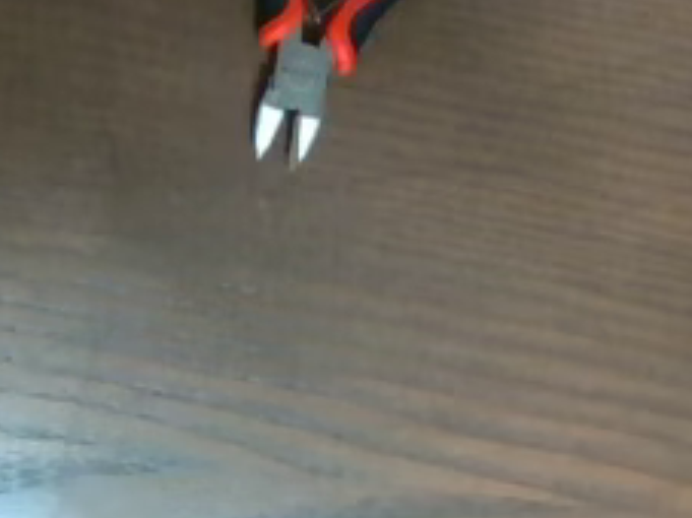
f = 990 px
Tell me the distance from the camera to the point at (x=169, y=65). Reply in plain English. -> That's 243 millimeters.
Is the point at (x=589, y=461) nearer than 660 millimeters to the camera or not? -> Yes.
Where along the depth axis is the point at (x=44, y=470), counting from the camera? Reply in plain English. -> Around 238 millimeters.
